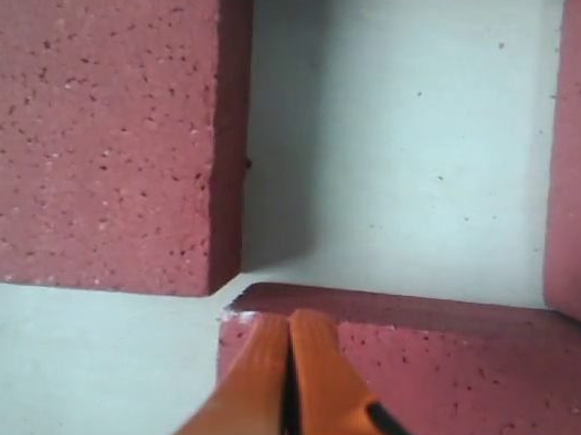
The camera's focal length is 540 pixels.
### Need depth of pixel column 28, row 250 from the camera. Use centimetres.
It's about 18.7 cm away.

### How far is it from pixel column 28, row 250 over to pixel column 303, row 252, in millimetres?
That's roughly 100 mm.

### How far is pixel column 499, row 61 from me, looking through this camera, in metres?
Approximately 0.206 m.

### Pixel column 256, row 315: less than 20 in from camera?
Yes.

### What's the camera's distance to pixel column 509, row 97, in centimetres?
Its depth is about 20.6 cm.

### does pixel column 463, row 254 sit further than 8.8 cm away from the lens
Yes.

